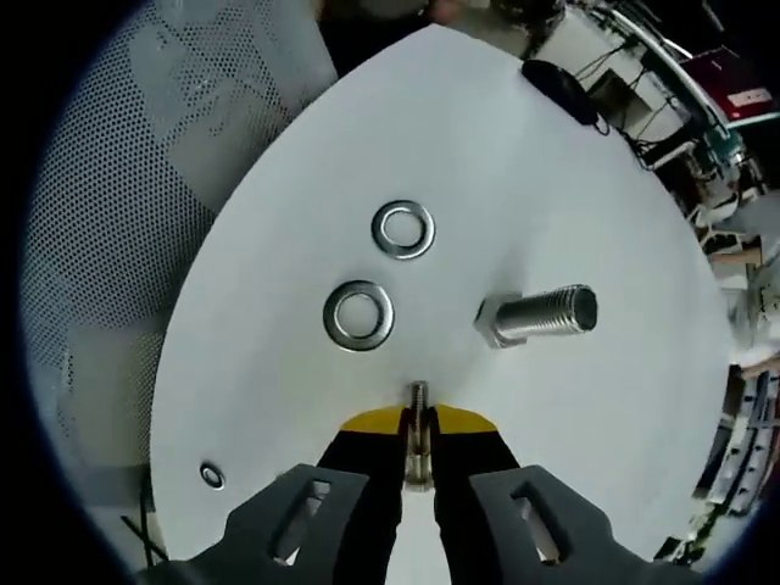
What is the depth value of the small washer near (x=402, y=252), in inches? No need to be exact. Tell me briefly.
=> The small washer near (x=402, y=252) is at a depth of 6 inches.
